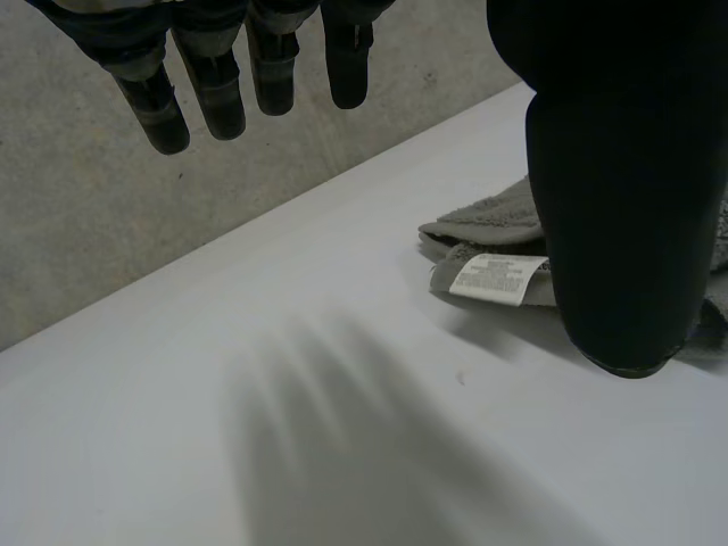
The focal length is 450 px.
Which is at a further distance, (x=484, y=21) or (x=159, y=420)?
(x=484, y=21)

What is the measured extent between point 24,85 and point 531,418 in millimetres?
646

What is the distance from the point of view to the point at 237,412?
256 millimetres

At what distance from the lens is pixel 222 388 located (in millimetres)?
284

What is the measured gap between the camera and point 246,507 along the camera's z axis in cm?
19.4

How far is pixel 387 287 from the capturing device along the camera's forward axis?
12.48 inches

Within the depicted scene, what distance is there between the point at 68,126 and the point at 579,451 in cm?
64.3

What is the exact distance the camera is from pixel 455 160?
516mm

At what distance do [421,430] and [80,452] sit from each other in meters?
0.233

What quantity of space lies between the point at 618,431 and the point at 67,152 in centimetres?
64.7

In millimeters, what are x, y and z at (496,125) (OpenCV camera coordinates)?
(173, -199, 584)

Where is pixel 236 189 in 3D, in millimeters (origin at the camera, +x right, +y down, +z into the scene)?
(-189, -128, 653)

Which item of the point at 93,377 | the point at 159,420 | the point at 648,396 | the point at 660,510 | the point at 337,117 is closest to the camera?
the point at 660,510

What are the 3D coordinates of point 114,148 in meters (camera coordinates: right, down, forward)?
(-0.326, -0.167, 0.576)

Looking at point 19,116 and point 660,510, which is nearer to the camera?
point 660,510

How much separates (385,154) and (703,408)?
60.8cm

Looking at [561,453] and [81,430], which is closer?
[561,453]

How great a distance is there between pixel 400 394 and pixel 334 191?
1.430 ft

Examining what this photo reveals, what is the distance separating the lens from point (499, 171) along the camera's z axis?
1.415ft

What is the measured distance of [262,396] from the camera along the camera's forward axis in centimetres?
26.0

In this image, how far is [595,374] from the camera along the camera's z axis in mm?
187

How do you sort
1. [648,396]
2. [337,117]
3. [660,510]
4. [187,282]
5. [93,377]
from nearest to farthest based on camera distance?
[660,510]
[648,396]
[93,377]
[187,282]
[337,117]

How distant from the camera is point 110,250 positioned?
606 millimetres
